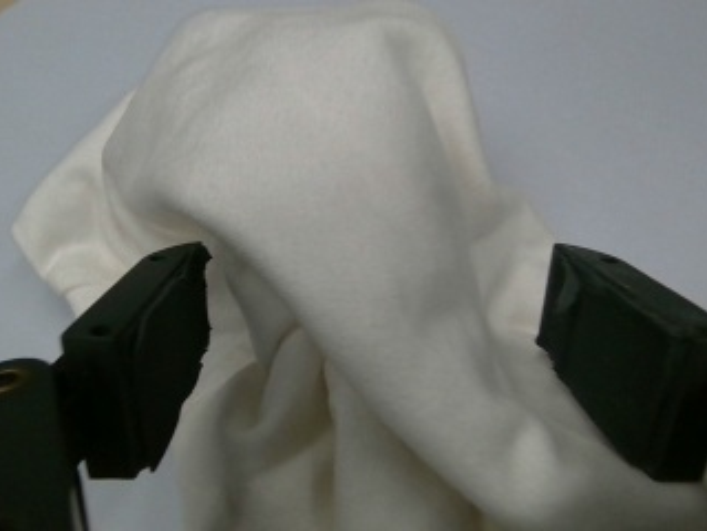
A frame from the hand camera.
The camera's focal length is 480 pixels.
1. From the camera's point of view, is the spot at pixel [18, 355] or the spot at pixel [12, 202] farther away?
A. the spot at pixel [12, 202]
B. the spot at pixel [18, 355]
A
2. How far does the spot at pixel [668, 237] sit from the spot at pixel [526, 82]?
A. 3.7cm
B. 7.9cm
B
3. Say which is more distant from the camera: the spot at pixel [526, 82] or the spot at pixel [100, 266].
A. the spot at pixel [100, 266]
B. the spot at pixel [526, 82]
B
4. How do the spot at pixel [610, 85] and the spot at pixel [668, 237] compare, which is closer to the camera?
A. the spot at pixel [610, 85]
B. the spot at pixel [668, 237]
B
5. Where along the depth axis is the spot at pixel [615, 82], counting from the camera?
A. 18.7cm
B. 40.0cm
A
